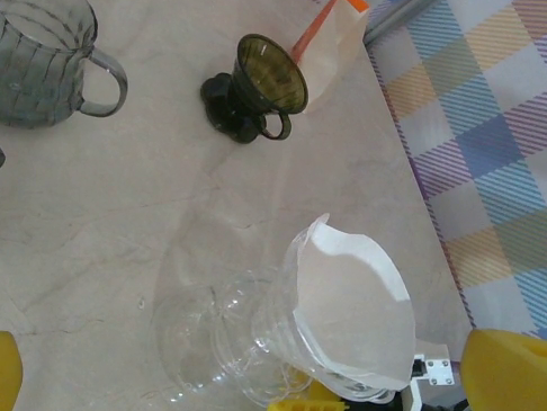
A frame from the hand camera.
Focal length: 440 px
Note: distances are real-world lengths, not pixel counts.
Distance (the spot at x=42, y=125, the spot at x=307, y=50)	0.388 metres
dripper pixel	x=353, y=304
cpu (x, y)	cpu not found
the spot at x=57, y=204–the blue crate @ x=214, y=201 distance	not in view
